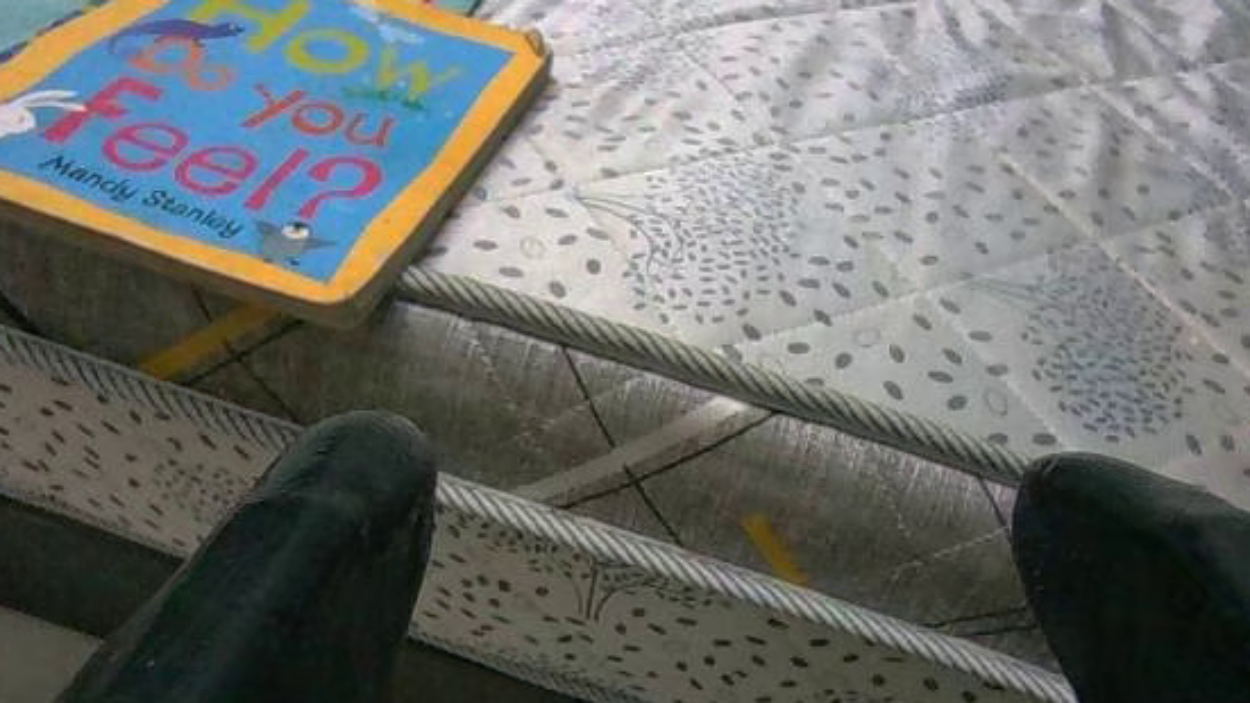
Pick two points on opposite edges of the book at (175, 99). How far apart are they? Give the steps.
Physical span ≈ 16.7 cm
Edges: (14, 48), (461, 190)
Span in the image = √((461 − 14)² + (190 − 48)²) = 469 px
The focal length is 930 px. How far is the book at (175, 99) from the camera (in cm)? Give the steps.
Distance from the camera = focal length × physical span ÷ span in the image = 930 × 16.7 ÷ 469 = 33.1 cm
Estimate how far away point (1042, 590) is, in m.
0.097
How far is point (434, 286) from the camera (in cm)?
31.0
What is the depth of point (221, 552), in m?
0.068
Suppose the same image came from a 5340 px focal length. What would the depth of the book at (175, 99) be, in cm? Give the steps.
Distance from the camera = focal length × physical span ÷ span in the image = 5340 × 16.7 ÷ 469 = 190.1 cm
